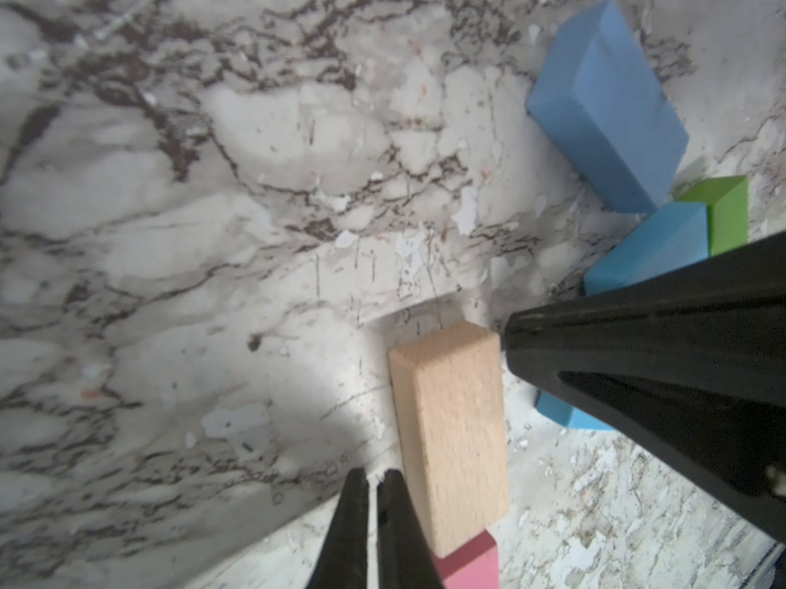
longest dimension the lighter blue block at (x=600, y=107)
Approximately 2.6 in.
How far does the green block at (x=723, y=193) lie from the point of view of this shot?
Depth: 5.6 in.
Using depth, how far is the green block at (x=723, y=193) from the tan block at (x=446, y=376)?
Estimated: 5.9 in.
